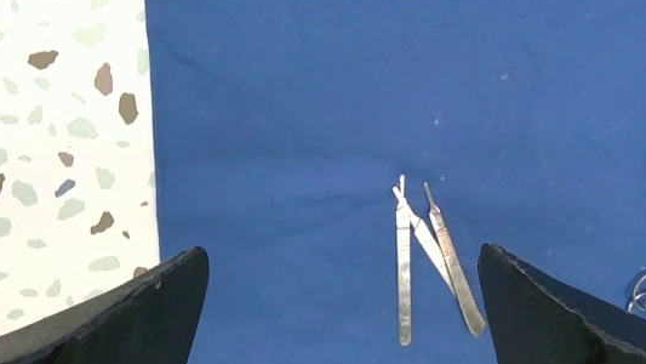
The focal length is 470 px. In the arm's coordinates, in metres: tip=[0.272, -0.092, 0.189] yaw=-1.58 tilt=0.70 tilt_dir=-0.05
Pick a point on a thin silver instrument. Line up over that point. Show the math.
Thin silver instrument: pixel (474, 319)
Going straight down, the gripper lands at: (344, 173)
Error right in the picture ≈ 0.094 m
Error up in the picture ≈ -0.106 m
Picture right, in the arm's axes = (cos(yaw), sin(yaw)) = (cos(-1.58), sin(-1.58)) = (-0.009, -1.000)
Picture up, in the arm's axes = (-sin(yaw), cos(yaw)) = (1.000, -0.009)
Move = error right × picture right + error up × picture up = 0.094 × (-0.009, -1.000) + (-0.106) × (1.000, -0.009) = (-0.107, -0.093) m
Goal = tip + move = (0.272, -0.092) + (-0.107, -0.093) = (0.165, -0.185) m
Length of the move = √((-0.107)² + (-0.093)²) = 0.142 m
Lined up before the move (within 0.02 m)? 0.142 ≥ 0.02, so no
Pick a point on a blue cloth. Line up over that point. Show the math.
Blue cloth: pixel (355, 34)
Going straight down, the gripper lands at: (344, 173)
Error right in the picture ≈ 0.007 m
Error up in the picture ≈ 0.091 m
Picture right, in the arm's axes = (cos(yaw), sin(yaw)) = (cos(-1.58), sin(-1.58)) = (-0.009, -1.000)
Picture up, in the arm's axes = (-sin(yaw), cos(yaw)) = (1.000, -0.009)
Move = error right × picture right + error up × picture up = 0.007 × (-0.009, -1.000) + 0.091 × (1.000, -0.009) = (0.091, -0.008) m
Goal = tip + move = (0.272, -0.092) + (0.091, -0.008) = (0.363, -0.100) m
Length of the move = √(0.091² + (-0.008)²) = 0.091 m
Lined up before the move (within 0.02 m)? 0.091 ≥ 0.02, so no
